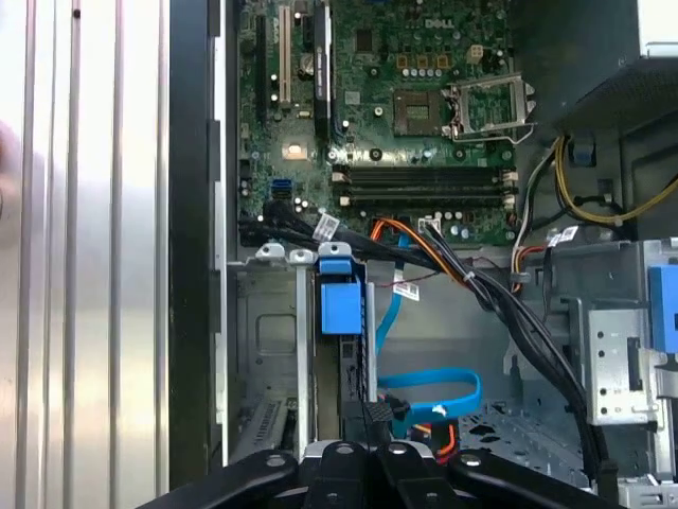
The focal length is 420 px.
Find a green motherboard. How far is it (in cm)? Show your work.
Pixel: (413, 128)
Opposite edges: (241, 123), (505, 123)
Apparent span = 505 - 241 = 264 px
Physical span ≈ 23.3 cm
Depth = focal length * physical span / apparent span = 420 * 23.3 / 264 = 37.1 cm
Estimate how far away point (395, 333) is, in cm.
38.1
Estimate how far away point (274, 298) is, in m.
0.375
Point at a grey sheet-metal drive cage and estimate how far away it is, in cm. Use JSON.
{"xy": [266, 319], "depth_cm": 37.4}
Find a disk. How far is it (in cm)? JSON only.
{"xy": [341, 305], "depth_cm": 22.3}
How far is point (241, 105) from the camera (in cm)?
36.7
